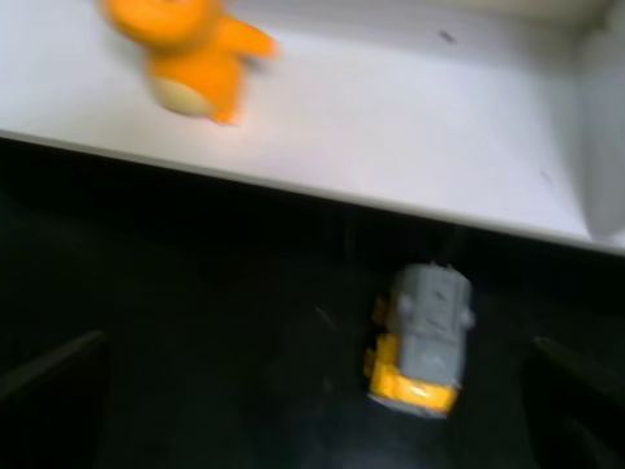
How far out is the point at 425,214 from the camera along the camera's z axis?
29.3 cm

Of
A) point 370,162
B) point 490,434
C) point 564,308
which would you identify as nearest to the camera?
point 370,162

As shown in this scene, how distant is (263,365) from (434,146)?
210 millimetres

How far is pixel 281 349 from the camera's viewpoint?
33.8 centimetres

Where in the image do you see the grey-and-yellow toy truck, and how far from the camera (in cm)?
(421, 341), 27.8 cm

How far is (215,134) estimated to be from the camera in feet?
0.969

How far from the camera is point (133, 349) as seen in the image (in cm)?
32.8

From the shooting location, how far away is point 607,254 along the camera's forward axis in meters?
0.392

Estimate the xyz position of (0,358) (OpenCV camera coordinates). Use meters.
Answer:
(-0.245, 0.098, 0.316)

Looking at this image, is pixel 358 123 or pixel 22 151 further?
pixel 22 151

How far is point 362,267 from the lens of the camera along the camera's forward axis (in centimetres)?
36.8

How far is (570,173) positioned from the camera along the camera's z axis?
30.4 cm

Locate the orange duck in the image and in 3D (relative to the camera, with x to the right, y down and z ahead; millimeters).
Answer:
(177, 46), at (-76, -105, 232)

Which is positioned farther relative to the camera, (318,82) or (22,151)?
(22,151)

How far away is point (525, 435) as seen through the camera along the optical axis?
0.327m

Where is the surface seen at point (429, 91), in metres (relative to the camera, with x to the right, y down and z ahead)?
(0.087, -0.107, 0.320)

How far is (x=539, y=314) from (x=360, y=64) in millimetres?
255

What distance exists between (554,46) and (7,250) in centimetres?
48.2

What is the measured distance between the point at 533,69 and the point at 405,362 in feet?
0.802
